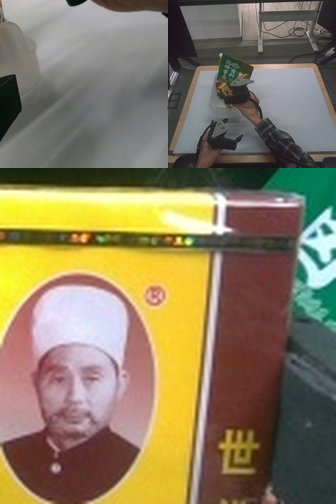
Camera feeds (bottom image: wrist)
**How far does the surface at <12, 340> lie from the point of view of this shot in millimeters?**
Approx. 81 millimetres

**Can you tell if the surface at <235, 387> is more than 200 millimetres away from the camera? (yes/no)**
No

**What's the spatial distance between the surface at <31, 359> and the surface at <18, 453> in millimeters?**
Approx. 14 millimetres

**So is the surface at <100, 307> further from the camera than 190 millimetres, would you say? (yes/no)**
No

